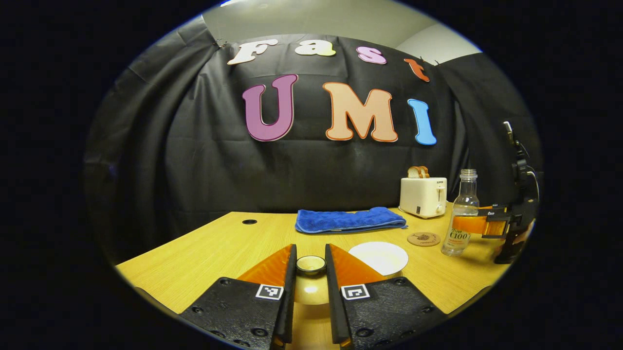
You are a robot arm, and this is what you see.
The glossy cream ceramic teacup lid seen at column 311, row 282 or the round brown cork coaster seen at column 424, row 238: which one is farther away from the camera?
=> The round brown cork coaster.
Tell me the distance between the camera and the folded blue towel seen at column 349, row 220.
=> Around 41.2 centimetres.
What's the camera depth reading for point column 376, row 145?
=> Around 61.4 centimetres.
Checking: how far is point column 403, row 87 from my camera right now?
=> Around 60.6 centimetres.
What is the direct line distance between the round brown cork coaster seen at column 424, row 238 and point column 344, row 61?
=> Around 93.1 centimetres.
